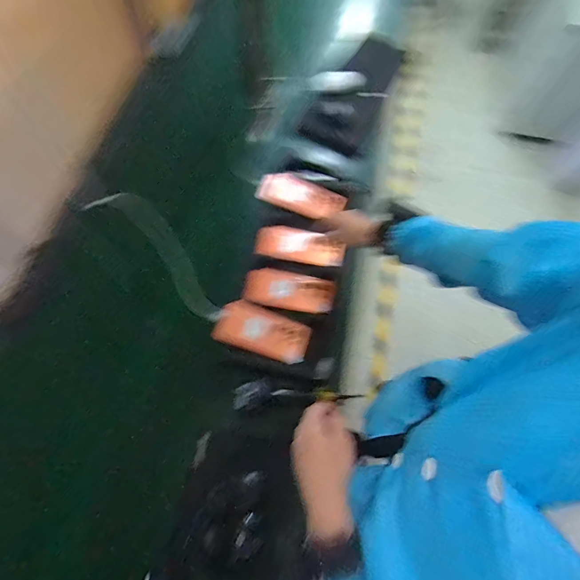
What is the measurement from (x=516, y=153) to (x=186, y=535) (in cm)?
222.2

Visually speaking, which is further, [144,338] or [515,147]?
[515,147]

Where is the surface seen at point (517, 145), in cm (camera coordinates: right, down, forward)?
(123.0, -78.5, 182.2)

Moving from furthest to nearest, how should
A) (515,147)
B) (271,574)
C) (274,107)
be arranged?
1. (515,147)
2. (274,107)
3. (271,574)

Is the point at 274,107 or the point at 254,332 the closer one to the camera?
the point at 254,332

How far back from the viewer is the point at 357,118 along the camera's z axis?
1.013 m

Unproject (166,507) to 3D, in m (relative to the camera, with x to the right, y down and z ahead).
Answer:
(-0.218, 0.384, 0.594)

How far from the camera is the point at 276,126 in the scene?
94.9 centimetres

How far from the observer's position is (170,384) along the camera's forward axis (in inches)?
25.86

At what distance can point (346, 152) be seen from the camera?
3.515 feet

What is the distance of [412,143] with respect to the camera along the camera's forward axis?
1815 millimetres

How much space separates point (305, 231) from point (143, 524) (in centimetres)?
65.0

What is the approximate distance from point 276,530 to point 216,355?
0.337 m

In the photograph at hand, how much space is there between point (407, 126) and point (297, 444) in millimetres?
1841

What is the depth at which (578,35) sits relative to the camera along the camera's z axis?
152.1 cm

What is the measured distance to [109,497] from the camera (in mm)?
567

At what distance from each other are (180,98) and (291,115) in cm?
36.1

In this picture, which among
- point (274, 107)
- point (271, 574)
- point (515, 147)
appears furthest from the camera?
point (515, 147)

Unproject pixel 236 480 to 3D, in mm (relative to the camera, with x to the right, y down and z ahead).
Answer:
(-102, 361, 639)

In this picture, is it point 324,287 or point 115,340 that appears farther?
point 324,287

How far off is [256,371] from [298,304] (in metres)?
0.165

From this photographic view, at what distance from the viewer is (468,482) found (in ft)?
1.064

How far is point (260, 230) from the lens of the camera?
80.3cm
